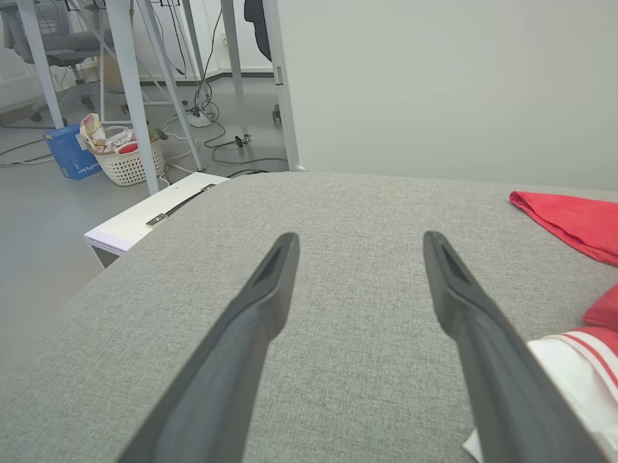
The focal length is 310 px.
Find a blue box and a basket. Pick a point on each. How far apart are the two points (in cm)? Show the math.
Blue box: pixel (74, 159), depth ≈ 124.7 cm
Basket: pixel (123, 171), depth ≈ 119.0 cm
Difference across the image ≈ 26.0 cm
Depth difference = 124.7 - 119.0 = 5.7 cm
Total distance = sqrt(difference across the image^2 + depth difference^2) = sqrt(26.0^2 + 5.7^2) = 26.6 cm
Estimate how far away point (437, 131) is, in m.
0.595
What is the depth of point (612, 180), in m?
0.550
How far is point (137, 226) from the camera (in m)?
0.677
